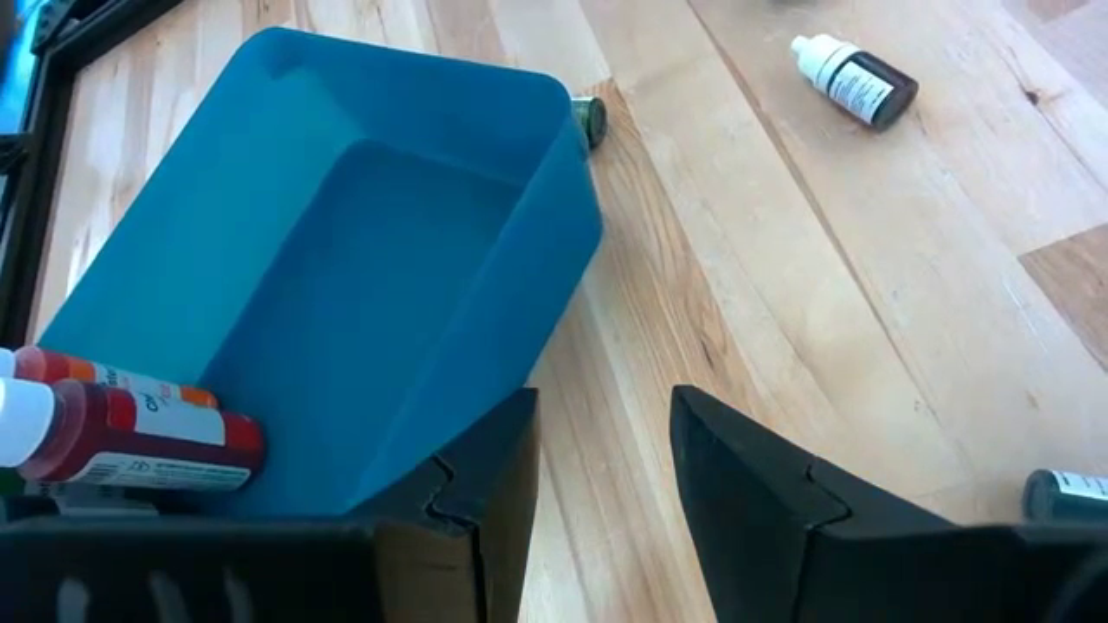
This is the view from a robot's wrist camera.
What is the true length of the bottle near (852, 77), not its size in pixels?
0.050 meters

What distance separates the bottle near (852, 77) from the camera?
0.192 meters

